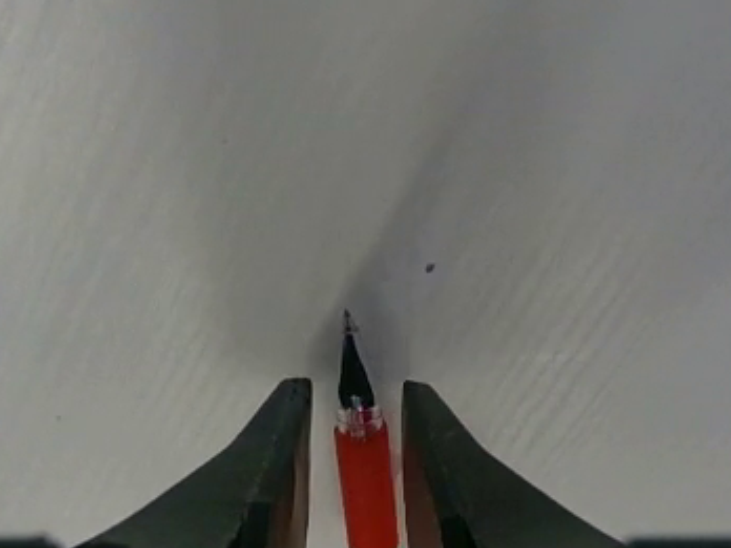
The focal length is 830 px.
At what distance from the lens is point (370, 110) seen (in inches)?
5.28

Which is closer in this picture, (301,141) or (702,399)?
(301,141)

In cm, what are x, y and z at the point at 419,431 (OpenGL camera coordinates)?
(0.8, -2.2, -11.7)

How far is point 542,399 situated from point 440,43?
0.071 m

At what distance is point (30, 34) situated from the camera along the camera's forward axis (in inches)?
5.01

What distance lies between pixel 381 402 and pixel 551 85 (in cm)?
6.6

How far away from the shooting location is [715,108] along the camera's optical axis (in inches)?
5.35

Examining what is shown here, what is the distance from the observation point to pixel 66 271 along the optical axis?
0.473 feet

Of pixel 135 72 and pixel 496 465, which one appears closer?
pixel 496 465

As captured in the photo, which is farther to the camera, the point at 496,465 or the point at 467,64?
the point at 467,64

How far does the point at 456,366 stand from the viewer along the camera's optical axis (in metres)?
0.155

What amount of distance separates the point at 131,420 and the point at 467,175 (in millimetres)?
79

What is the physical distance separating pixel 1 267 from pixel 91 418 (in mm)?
34

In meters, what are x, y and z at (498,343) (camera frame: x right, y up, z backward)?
(0.025, -0.013, -0.153)

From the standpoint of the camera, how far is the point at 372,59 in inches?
5.15

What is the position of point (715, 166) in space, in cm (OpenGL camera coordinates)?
(6.0, 1.8, -14.0)

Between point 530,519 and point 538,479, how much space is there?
8.9 cm

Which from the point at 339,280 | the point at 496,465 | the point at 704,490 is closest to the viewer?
the point at 496,465

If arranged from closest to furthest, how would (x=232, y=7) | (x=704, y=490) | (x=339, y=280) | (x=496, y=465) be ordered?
(x=496, y=465), (x=232, y=7), (x=339, y=280), (x=704, y=490)

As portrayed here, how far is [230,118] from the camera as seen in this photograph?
0.439ft

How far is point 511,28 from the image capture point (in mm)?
129

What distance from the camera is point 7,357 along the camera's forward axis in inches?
5.94

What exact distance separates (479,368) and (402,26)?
6.4cm
